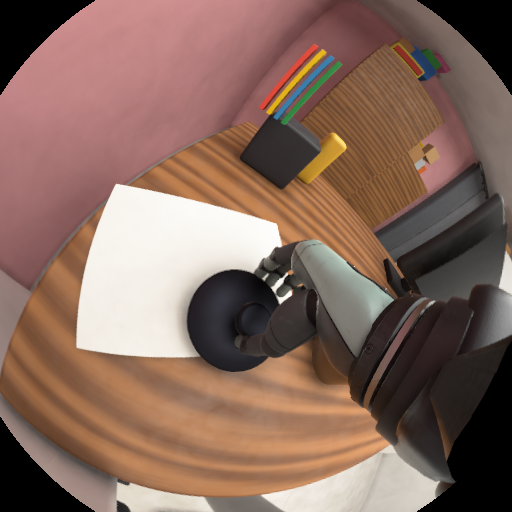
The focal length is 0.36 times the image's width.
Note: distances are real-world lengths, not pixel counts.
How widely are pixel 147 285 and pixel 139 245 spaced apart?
0.159ft

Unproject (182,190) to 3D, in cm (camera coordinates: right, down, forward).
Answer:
(-11.3, -10.0, 25.1)

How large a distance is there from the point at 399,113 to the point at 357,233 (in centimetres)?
144.5

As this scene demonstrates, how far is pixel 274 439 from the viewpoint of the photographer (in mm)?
150

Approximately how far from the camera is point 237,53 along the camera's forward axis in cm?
70.3

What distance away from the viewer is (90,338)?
10.8cm

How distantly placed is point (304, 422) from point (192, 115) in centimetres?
167.3

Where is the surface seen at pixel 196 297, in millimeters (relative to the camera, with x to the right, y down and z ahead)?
(-57, 40, 166)

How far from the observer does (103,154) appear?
54.5cm

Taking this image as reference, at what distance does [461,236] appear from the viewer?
1.001ft

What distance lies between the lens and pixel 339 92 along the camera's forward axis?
37.46 inches

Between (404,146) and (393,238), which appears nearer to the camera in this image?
(404,146)

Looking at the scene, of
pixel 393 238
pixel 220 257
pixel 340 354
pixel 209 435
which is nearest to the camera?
pixel 340 354

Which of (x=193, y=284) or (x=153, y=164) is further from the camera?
(x=153, y=164)

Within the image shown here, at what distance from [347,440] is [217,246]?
444mm

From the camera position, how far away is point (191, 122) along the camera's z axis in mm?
1121

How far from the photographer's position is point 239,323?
0.15 m

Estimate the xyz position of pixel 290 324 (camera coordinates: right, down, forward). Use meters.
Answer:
(0.019, 0.038, 0.095)

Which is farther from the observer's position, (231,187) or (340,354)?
(231,187)

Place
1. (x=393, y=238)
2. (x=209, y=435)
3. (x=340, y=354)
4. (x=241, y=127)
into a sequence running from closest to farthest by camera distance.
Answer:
(x=340, y=354) → (x=209, y=435) → (x=241, y=127) → (x=393, y=238)

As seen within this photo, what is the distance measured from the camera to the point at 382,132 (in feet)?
3.49

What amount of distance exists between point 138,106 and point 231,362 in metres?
1.04

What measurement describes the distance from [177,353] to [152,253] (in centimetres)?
11.2
